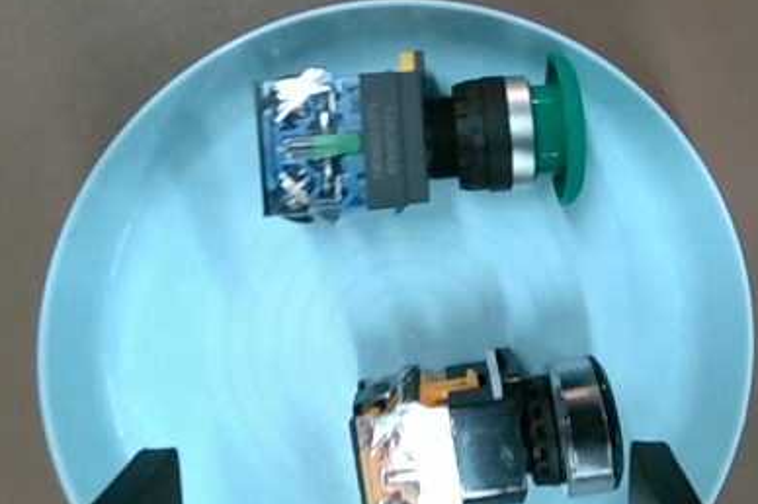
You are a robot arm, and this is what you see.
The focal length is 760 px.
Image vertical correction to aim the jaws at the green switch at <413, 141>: up
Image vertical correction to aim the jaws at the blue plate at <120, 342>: up
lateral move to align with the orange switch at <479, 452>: right 16 mm
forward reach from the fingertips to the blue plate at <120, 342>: 38 mm
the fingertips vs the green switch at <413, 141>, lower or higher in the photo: lower
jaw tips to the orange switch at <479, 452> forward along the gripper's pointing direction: 20 mm
